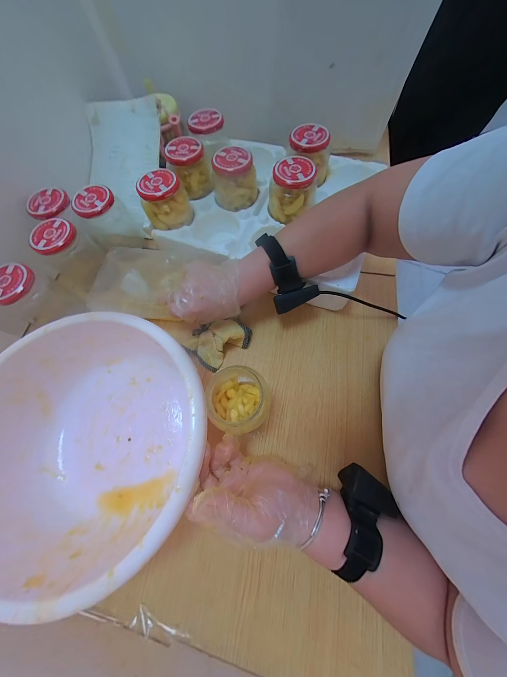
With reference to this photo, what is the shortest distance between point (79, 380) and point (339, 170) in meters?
0.624

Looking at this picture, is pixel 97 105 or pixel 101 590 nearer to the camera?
pixel 101 590

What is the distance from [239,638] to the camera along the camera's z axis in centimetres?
27.3

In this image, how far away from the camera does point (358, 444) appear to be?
339mm

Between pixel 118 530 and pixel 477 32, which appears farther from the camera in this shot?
pixel 477 32

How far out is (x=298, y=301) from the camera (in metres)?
0.353

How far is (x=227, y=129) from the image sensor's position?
0.596 m

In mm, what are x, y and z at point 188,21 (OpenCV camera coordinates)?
(-106, -517, 368)

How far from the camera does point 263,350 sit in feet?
1.324

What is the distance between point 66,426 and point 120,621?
267 millimetres

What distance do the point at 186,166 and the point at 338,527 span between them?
599 millimetres

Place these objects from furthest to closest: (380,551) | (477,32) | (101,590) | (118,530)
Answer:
1. (477,32)
2. (118,530)
3. (380,551)
4. (101,590)

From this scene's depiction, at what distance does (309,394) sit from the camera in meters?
0.374

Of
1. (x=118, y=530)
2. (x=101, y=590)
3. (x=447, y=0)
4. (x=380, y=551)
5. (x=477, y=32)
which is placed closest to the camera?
(x=101, y=590)

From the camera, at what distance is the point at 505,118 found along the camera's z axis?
0.689 metres

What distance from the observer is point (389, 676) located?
254mm

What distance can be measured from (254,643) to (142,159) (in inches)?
31.88

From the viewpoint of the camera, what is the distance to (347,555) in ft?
0.773

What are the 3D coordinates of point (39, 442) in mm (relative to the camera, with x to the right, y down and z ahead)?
(-318, 155, 335)

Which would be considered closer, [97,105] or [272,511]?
[272,511]

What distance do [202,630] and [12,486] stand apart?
0.303 metres

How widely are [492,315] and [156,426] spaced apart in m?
0.424

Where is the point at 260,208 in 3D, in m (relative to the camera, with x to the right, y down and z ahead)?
(0.014, -0.249, 0.433)
